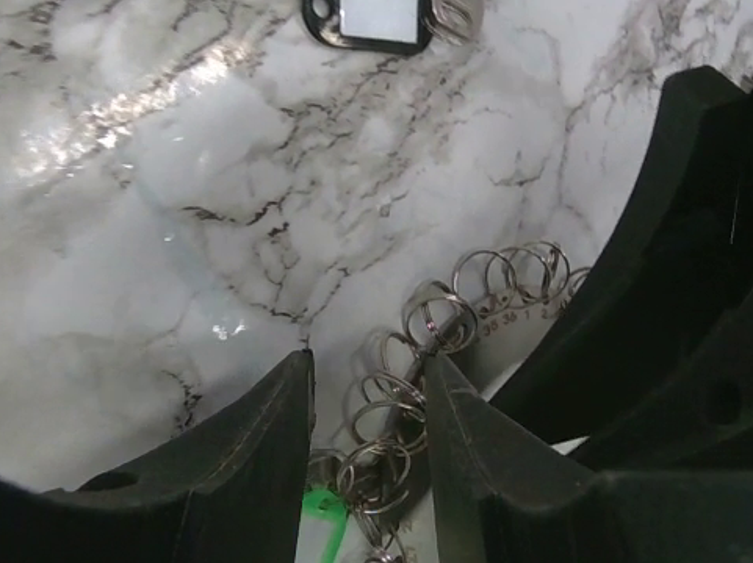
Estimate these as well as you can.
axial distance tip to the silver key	128 mm
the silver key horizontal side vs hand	right
